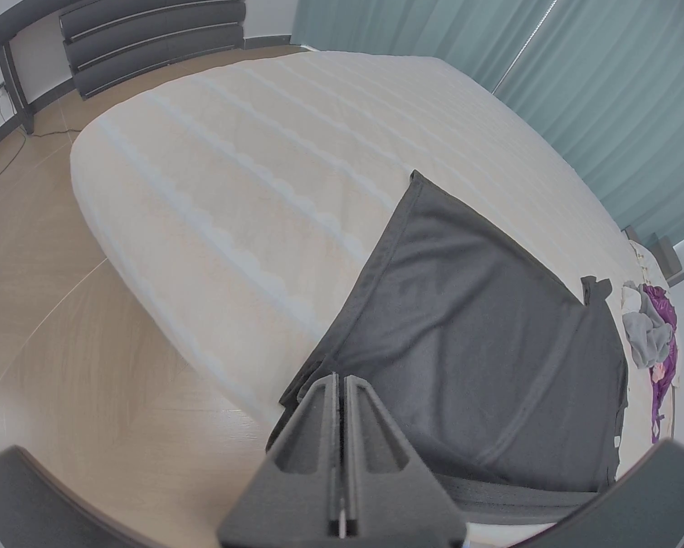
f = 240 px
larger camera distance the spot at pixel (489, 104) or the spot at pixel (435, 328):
the spot at pixel (489, 104)
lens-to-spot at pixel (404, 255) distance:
0.221 m
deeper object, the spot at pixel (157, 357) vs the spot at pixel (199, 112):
the spot at pixel (157, 357)
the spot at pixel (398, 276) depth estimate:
0.209 m
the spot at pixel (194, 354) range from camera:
0.163 m
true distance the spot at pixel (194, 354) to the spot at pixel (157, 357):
0.462 m
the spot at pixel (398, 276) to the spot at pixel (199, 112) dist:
0.311 m
